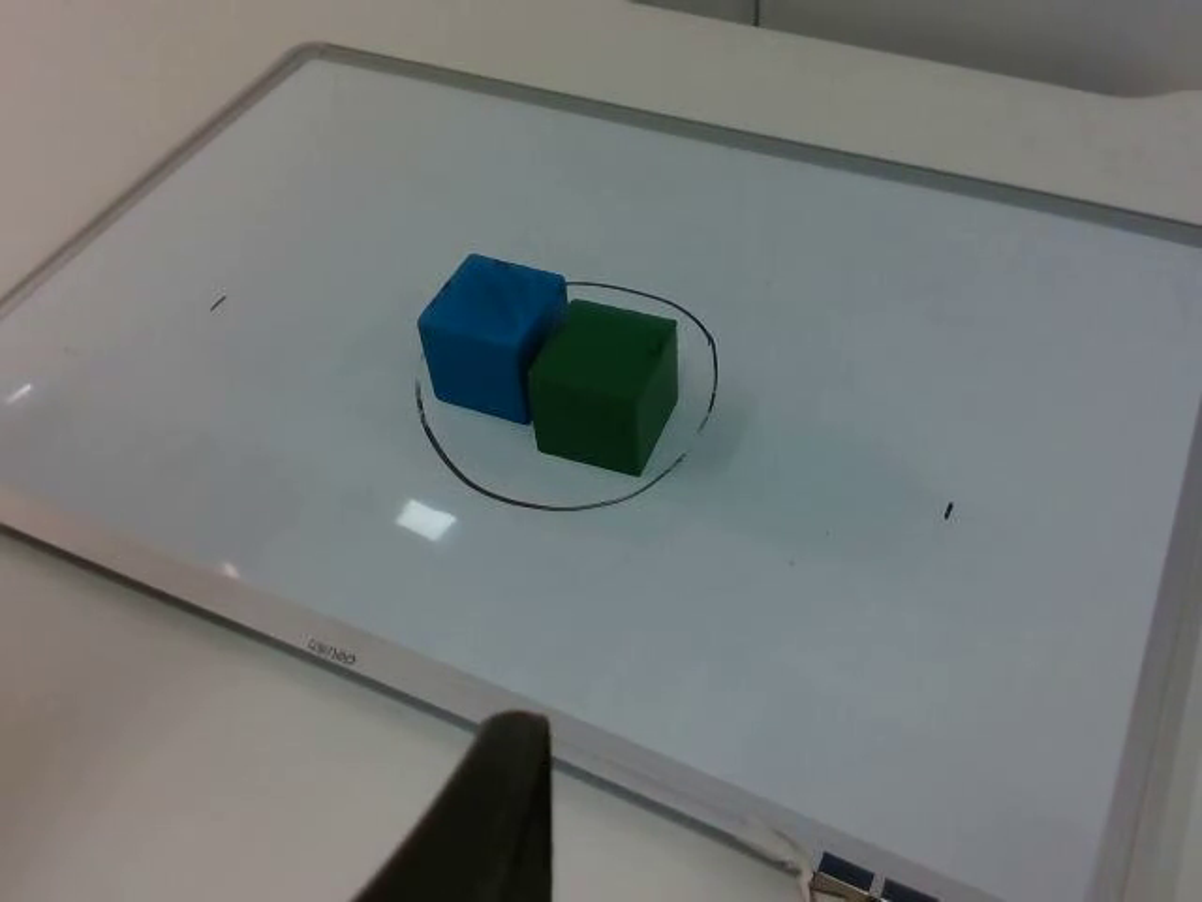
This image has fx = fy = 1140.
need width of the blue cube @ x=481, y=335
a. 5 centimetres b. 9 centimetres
a
